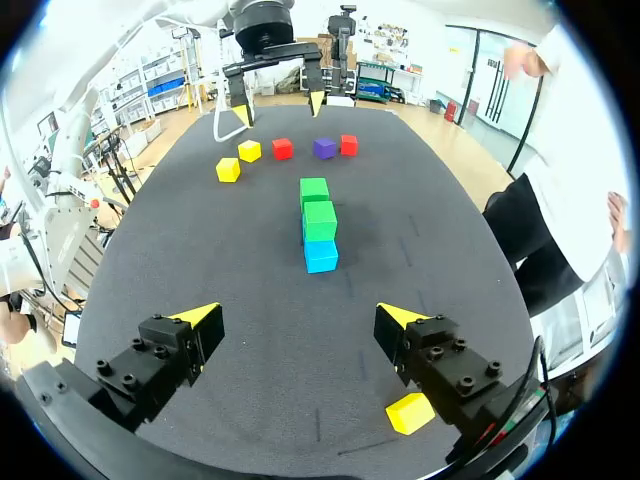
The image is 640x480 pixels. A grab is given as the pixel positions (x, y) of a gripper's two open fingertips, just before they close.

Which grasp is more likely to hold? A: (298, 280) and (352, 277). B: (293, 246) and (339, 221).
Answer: B

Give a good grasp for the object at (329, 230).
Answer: [[295, 240], [342, 237]]

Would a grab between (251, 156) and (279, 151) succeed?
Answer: No

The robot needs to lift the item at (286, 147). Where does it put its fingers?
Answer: [[268, 154], [295, 149]]

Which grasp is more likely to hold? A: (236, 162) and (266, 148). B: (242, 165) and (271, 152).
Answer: A

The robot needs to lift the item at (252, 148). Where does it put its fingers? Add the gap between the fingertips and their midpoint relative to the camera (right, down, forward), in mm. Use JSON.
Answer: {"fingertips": [[234, 157], [265, 151]], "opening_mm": 62, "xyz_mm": [-110, -153, 377]}

